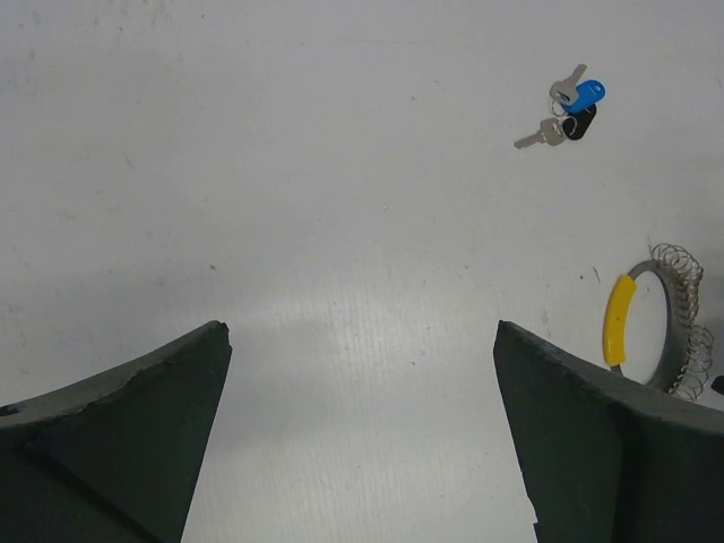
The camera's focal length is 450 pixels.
What lateral correction lines the TCP up with the yellow segment?
[1] 22.4 centimetres right
[2] 22.4 centimetres left
1
How deep is the yellow segment relative to the fingertips, in the gripper's pointing direction?
[1] 15.1 centimetres
[2] 28.8 centimetres
1
gripper to the small silver key at 551,135: go left or go right?
[1] left
[2] right
2
Quick one: fingertip distance to the black-tagged key at 577,123?
[1] 35.1 centimetres
[2] 20.3 centimetres
1
